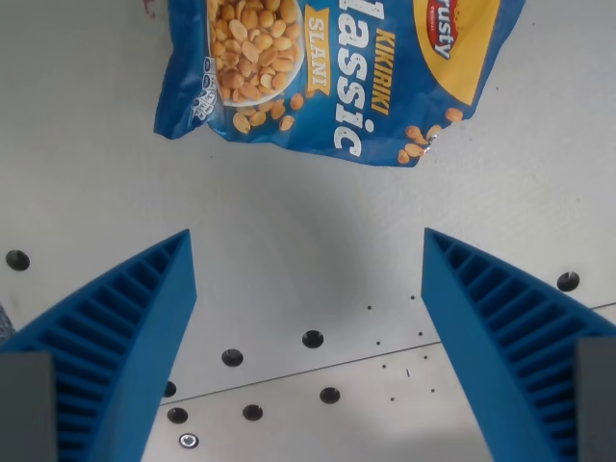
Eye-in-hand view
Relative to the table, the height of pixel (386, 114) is 1.0 in.
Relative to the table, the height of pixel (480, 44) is 1.4 in.
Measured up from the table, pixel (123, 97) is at 0.0 in.
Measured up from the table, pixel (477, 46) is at 1.4 in.
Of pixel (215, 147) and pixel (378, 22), pixel (378, 22) is higher.
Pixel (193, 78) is 1.7 in above the table.
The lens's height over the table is 16.2 in.
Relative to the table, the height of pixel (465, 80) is 1.4 in.
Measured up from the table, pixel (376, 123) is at 1.0 in.
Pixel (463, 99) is 1.4 in above the table.
